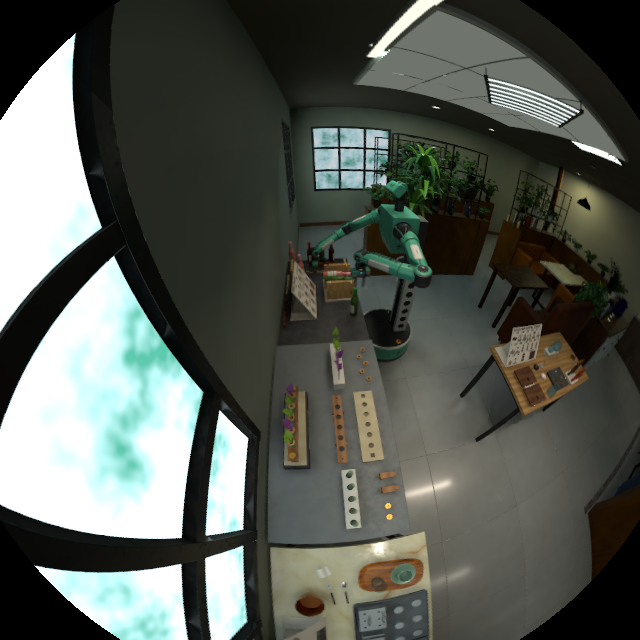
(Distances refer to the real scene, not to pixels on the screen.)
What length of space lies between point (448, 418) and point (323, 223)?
470.7 centimetres

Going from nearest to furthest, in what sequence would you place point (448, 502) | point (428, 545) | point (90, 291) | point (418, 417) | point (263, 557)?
point (90, 291) < point (263, 557) < point (428, 545) < point (448, 502) < point (418, 417)

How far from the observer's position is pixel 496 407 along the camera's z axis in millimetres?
1715

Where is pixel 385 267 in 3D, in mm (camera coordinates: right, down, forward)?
(344, -276, 1139)

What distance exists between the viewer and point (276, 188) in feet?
6.04

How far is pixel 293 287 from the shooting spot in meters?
1.53

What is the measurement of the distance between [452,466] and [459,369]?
1.06 meters

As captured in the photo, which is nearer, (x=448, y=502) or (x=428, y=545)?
(x=428, y=545)

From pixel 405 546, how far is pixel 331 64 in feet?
11.04

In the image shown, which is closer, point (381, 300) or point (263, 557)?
point (263, 557)

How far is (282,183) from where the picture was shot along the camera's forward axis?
2253 mm

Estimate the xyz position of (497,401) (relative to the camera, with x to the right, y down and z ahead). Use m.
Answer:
(1.856, 0.852, 1.759)

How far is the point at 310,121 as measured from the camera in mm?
3353

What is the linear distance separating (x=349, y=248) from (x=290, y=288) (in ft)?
8.35

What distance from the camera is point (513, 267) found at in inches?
89.69

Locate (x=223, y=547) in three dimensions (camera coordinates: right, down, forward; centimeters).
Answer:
(-27.3, 64.3, 36.6)

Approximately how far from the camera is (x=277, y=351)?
1408 mm

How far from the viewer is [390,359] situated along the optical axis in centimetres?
216.9

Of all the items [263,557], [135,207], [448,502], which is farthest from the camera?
[448,502]

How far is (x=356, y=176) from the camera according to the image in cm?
429.3

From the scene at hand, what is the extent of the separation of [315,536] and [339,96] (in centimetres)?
471.8

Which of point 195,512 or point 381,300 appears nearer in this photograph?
point 195,512

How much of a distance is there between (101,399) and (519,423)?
2896 millimetres
